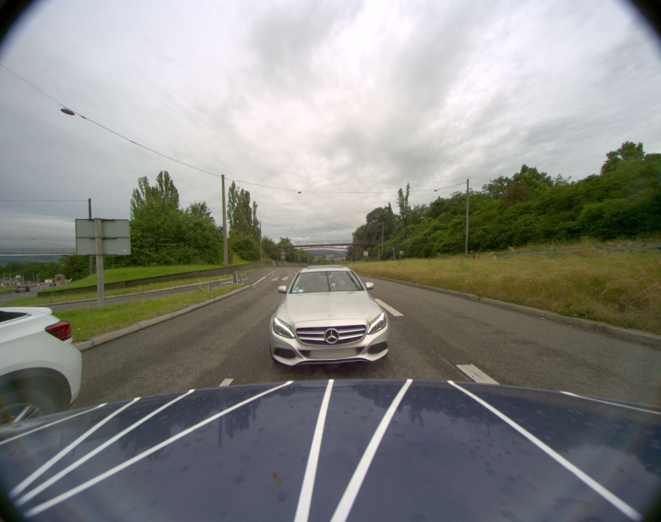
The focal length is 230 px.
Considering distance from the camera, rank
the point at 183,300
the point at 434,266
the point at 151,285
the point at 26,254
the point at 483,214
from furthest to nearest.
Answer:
the point at 26,254
the point at 483,214
the point at 151,285
the point at 434,266
the point at 183,300

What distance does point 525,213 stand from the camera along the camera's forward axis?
94.3ft

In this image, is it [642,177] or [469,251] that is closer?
[642,177]

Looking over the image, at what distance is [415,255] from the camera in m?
50.0

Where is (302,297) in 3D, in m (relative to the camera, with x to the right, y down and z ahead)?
(-0.68, 0.78, 5.36)

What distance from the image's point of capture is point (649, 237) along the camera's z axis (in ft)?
54.4

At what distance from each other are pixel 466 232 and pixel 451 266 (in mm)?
25734

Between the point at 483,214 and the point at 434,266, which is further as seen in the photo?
the point at 483,214

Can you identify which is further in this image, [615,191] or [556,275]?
[615,191]

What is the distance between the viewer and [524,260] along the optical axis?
394 inches

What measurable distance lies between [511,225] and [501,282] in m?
26.0

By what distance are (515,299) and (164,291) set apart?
854 inches

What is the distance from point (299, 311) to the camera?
3.74 meters

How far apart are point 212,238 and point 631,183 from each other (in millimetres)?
43189

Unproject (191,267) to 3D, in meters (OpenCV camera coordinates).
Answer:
(-14.83, 0.44, 24.49)

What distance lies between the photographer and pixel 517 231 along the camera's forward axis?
87.9ft

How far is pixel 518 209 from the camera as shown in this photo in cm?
2968

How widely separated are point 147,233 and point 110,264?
507cm

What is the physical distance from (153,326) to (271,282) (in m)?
13.2

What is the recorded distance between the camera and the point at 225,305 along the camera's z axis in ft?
31.1

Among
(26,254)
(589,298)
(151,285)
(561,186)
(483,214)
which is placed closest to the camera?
(589,298)

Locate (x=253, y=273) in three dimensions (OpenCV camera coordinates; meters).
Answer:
(-11.14, 1.45, 32.93)

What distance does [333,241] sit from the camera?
75923 mm
